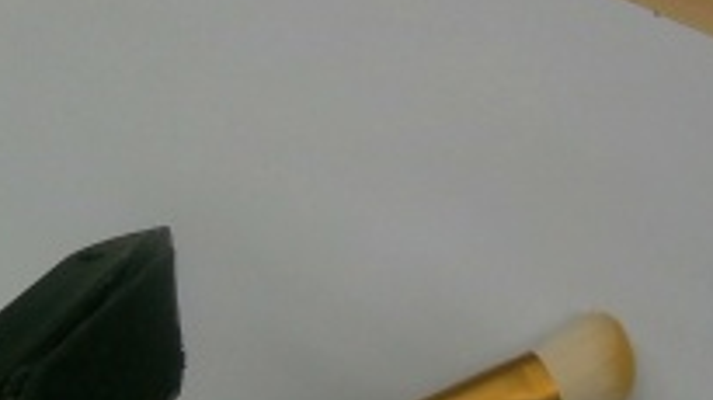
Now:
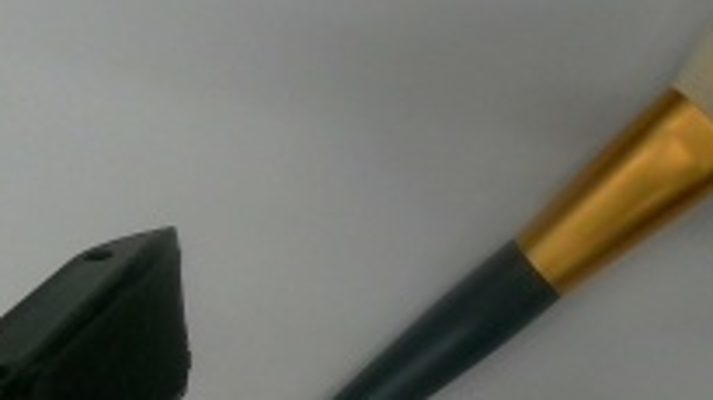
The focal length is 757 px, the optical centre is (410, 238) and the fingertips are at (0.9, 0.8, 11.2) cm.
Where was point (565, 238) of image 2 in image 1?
out of view
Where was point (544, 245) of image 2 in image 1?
out of view
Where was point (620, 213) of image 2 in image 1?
out of view
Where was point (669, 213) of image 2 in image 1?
out of view
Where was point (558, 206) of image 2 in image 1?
[436, 397]
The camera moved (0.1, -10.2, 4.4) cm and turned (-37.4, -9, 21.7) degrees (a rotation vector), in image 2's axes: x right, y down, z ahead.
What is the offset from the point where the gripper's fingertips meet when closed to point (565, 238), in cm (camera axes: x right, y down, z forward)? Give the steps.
In image 1: out of view, so can't triangulate
Depth ≈ 15.6 cm
Right of the camera = (x - centre x) · depth / focal length = (565 - 410) · 15.6 / 757 = 3.2 cm
Down from the camera = (y - centre y) · depth / focal length = (238 - 238) · 15.6 / 757 = 0.0 cm
Offset = (right, down, depth) - fingertips = (3.2, 0.0, 15.6) - (0.9, 0.8, 11.2) = (2.3, -0.8, 4.4) cm
Would the fingertips close on that exact spot? no
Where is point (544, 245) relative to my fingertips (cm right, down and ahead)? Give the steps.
In image 1: out of view, so can't triangulate
Depth ≈ 15.7 cm
Right of the camera = (x - centre x) · depth / focal length = (544 - 410) · 15.7 / 757 = 2.8 cm
Down from the camera = (y - centre y) · depth / focal length = (245 - 238) · 15.7 / 757 = 0.1 cm
Offset = (right, down, depth) - fingertips = (2.8, 0.1, 15.7) - (0.9, 0.8, 11.2) = (1.9, -0.7, 4.5) cm
Would the fingertips close on that exact spot? no
